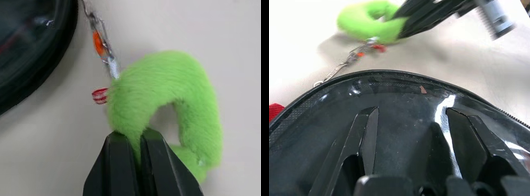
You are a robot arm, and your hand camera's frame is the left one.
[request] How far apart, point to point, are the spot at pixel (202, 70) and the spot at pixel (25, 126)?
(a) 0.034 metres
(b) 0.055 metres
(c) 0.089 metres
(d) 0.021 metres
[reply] c
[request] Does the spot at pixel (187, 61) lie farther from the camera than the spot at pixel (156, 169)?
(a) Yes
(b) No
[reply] a
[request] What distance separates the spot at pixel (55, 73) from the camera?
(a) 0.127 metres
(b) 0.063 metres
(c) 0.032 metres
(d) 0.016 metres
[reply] a
